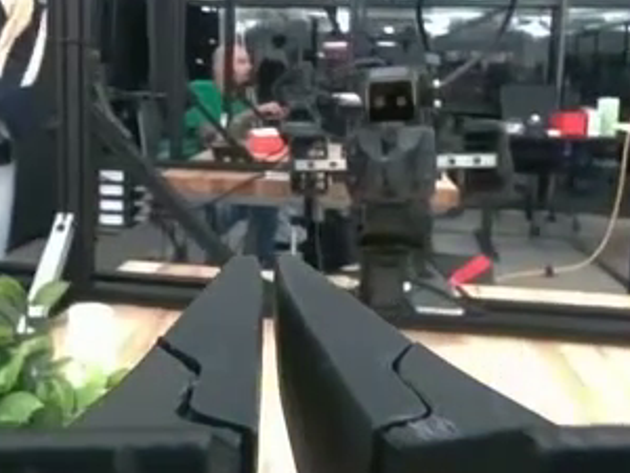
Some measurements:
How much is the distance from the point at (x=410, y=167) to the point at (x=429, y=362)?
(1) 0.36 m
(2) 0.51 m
(2)
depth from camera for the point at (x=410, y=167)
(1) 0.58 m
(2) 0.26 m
(1)
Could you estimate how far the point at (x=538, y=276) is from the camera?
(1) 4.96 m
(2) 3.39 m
(2)
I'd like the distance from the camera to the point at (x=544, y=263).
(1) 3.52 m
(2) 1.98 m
(1)
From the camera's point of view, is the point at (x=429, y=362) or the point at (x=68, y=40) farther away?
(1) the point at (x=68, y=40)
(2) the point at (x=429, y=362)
(1)
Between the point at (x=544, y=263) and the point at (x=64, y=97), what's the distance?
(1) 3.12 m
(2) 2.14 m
(1)
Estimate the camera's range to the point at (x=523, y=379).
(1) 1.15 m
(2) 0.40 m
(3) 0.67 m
(3)
